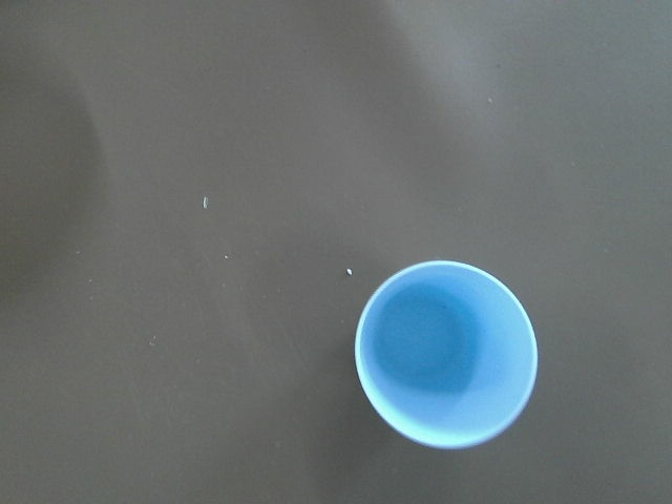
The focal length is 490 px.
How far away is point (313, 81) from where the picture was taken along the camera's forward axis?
0.32m

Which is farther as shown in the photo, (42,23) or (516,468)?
(42,23)

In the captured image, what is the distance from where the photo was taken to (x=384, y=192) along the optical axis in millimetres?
304

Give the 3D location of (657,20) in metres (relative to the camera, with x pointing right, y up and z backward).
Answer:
(0.206, 0.151, -0.311)

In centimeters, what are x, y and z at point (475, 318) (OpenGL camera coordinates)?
(7.5, -3.5, -26.5)

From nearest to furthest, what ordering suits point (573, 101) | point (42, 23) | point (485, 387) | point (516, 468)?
point (485, 387)
point (516, 468)
point (573, 101)
point (42, 23)

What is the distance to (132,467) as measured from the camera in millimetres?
289

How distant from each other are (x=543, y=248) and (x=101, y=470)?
296 millimetres

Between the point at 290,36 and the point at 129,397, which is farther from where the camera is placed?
the point at 290,36

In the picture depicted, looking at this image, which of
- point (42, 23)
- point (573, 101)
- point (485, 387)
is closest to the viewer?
point (485, 387)

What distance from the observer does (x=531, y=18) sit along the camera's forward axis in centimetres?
31.5

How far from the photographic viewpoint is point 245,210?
1.005ft

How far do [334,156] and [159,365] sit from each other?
16.8 cm

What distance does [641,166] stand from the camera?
29.9 cm

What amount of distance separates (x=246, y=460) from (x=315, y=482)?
0.140 ft

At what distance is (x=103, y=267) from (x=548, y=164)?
0.932 feet

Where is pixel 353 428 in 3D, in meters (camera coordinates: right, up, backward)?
(0.010, -0.102, -0.287)

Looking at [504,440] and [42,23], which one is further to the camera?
[42,23]

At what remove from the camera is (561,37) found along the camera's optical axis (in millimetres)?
312

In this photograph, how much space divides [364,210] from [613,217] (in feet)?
0.49

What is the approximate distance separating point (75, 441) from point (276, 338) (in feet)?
0.45

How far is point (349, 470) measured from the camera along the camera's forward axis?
0.28 m

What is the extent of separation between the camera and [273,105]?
31.4 cm
